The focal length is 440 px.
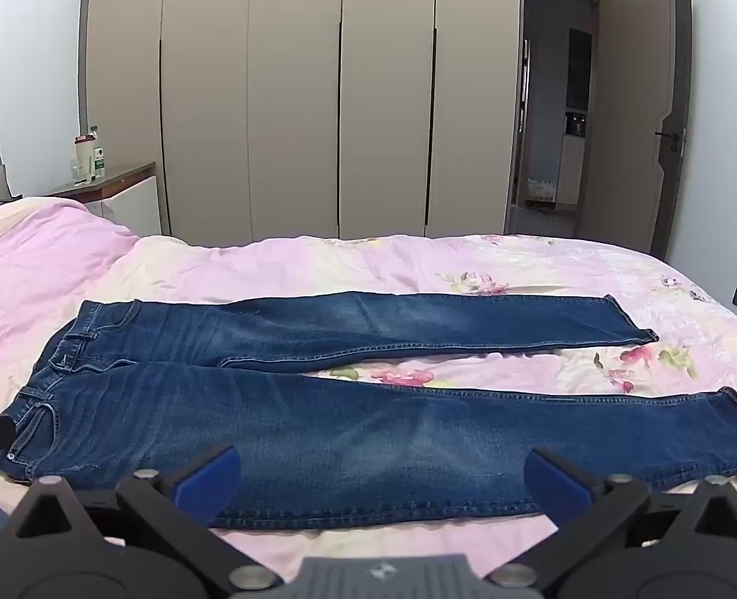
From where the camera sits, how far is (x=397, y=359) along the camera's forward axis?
609 millimetres

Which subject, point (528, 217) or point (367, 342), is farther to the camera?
point (528, 217)

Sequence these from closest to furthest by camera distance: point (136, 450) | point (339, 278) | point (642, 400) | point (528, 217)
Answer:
1. point (136, 450)
2. point (642, 400)
3. point (339, 278)
4. point (528, 217)

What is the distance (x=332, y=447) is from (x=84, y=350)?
0.428 metres

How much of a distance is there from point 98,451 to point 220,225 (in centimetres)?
181.6

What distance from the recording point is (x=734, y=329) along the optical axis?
72.4 cm

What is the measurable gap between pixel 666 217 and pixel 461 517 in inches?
99.30

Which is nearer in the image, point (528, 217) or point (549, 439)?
point (549, 439)

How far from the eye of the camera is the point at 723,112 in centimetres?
159.1

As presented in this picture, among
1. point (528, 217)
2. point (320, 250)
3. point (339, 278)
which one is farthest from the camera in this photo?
point (528, 217)

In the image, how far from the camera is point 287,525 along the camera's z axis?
14.11 inches

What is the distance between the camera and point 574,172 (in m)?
4.369

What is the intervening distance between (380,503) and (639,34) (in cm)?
296.5

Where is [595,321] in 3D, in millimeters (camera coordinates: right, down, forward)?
(424, 33, 747)

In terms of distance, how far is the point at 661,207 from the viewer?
2.130 meters

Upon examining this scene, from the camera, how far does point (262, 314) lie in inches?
28.46

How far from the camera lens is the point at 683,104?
1.847 meters

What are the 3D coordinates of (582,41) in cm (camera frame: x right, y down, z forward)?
(227.7, -289.9, 380.4)

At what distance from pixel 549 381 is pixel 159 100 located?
6.803ft

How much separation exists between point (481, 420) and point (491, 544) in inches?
6.82

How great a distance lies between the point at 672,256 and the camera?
7.123 feet

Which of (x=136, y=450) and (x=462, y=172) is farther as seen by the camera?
(x=462, y=172)

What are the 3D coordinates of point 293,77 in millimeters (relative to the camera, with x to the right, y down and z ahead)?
(-349, -1032, 1840)
